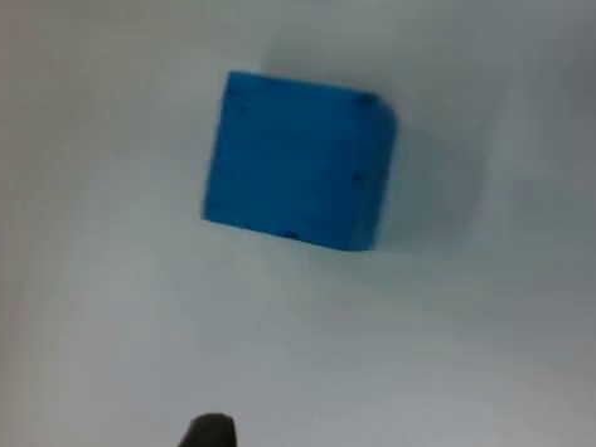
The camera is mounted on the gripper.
I want to know how far the block at column 298, row 161 is from pixel column 560, row 330. 0.108 m.
Please estimate how far pixel column 408, row 394 lies from pixel column 53, row 59. 0.194 m.
distance camera pixel column 347, row 107 0.242 m.
What depth does the camera see pixel column 53, row 59 at? 0.316 m.
Is it more than 0.33 m from the camera to the block at column 298, row 161? Nope.
dist pixel column 536, row 130 to pixel column 347, row 107? 0.074 m.
Check whether the distance from the camera to pixel column 512, row 417 exceeds 0.42 m. Nope.
hey which is further back, pixel column 39, row 169 or pixel column 560, row 330 Pixel column 39, row 169.
